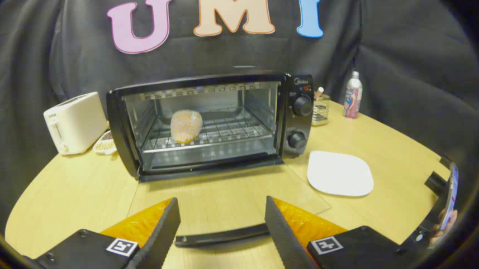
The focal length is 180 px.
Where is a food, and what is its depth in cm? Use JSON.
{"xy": [186, 125], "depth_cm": 31.4}
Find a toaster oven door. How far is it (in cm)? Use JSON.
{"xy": [228, 198], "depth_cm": 28.6}
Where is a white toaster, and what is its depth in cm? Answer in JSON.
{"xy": [76, 123], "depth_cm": 39.8}
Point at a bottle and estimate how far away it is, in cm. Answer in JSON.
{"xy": [352, 95], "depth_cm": 53.3}
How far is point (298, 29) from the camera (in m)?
0.687
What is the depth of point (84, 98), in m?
0.434
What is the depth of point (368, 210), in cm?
20.5
